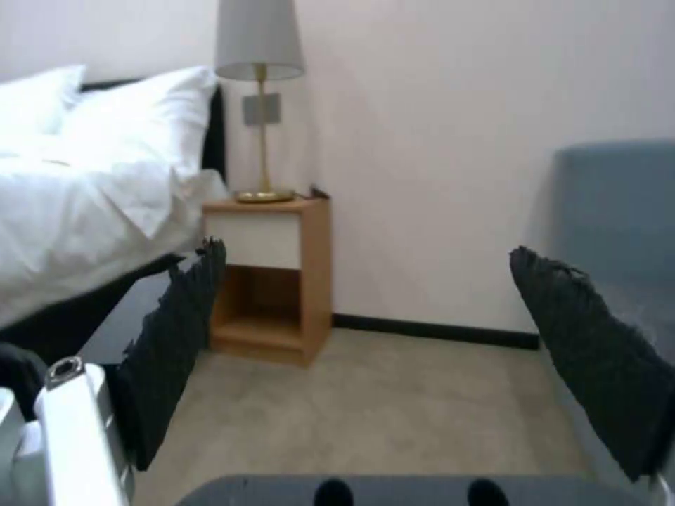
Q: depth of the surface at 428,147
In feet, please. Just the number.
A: 4.3
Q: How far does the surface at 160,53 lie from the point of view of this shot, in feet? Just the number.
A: 5.1
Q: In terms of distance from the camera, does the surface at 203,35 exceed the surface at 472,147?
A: yes
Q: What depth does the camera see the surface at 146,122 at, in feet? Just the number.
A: 4.2
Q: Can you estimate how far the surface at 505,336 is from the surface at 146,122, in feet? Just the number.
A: 4.9
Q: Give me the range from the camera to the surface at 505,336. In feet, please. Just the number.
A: 4.3
